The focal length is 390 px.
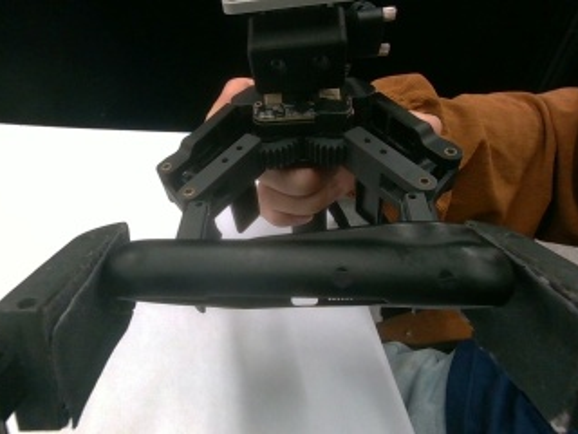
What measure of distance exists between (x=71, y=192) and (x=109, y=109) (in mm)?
704

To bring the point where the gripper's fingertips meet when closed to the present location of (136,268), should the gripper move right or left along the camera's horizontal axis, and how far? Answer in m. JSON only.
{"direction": "left", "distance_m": 0.029}

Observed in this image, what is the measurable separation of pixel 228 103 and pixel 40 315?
0.164 metres

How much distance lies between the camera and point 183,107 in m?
0.981

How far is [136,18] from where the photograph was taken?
0.859 metres

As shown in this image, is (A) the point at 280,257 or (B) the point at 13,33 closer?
(A) the point at 280,257

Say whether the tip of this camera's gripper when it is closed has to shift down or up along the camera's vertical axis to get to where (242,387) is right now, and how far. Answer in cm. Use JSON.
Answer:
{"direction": "down", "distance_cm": 9.3}

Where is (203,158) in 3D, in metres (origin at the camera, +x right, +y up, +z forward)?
(-0.042, 0.029, 0.188)

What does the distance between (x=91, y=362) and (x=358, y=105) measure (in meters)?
0.167

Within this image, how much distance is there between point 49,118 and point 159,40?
1.226 feet

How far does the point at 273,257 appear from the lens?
0.072 metres

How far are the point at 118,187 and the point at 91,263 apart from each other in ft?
1.128

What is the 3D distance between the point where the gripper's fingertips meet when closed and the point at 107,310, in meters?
0.053

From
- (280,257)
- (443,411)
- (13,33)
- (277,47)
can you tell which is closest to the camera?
(280,257)

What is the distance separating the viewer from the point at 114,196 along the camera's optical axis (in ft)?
1.209

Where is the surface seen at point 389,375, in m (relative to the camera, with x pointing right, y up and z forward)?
(0.063, -0.100, 0.254)

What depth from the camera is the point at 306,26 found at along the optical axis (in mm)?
176

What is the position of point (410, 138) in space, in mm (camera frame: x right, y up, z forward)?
(55, 36, 183)

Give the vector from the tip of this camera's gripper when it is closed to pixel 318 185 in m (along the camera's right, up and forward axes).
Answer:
(0.016, 0.025, 0.103)

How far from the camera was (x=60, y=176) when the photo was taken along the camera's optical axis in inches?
15.09

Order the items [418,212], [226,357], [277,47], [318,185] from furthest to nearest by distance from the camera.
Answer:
[226,357] → [318,185] → [277,47] → [418,212]

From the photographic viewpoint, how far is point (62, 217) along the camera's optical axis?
0.331m

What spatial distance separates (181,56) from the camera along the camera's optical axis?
0.910m

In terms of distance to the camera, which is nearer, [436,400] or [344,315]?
[344,315]

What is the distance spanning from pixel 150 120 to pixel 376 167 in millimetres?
941

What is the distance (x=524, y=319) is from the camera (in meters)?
0.072
